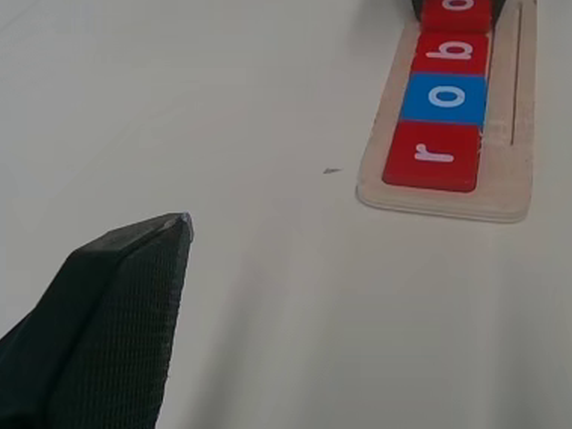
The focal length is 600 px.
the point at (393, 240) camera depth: 22.9 centimeters
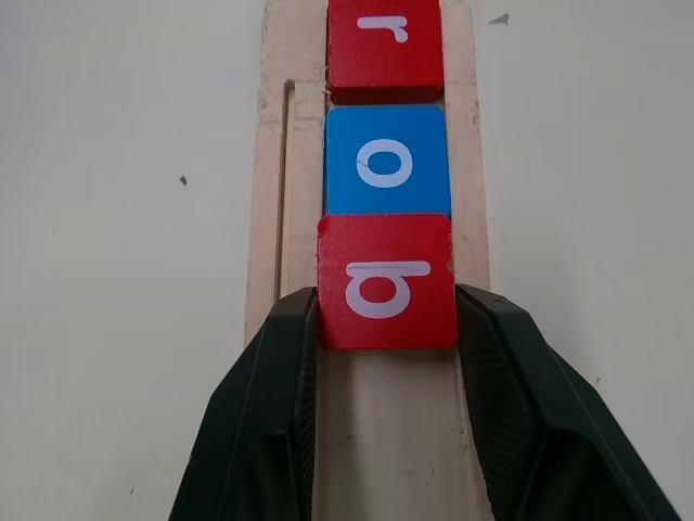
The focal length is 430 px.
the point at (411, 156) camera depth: 10.4 centimeters
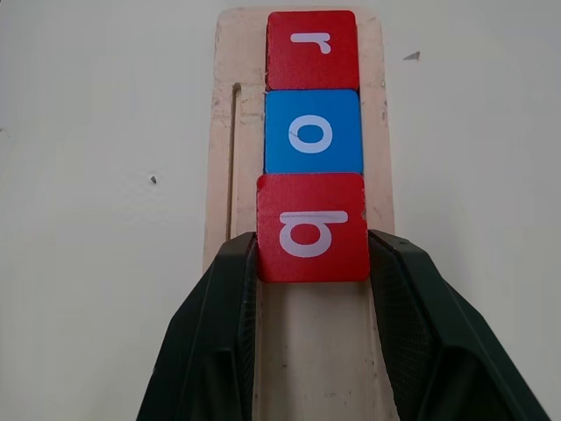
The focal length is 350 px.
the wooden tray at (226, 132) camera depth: 11.3 centimeters
